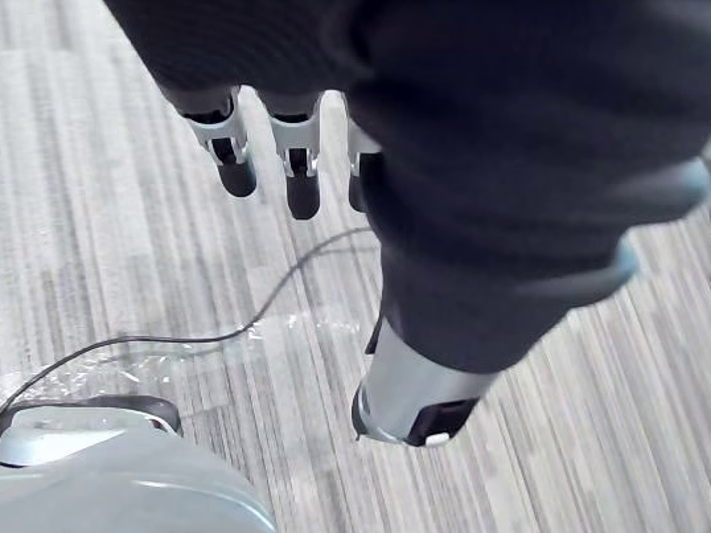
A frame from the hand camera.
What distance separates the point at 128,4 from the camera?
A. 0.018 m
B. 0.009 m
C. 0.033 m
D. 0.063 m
D.
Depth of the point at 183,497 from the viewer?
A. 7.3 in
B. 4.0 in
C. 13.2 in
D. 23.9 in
A.
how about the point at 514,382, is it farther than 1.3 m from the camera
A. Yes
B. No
B.
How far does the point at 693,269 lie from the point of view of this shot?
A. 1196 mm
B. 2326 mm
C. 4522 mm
A.
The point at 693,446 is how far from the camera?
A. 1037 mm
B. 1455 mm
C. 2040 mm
A.
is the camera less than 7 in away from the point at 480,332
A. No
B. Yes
B.
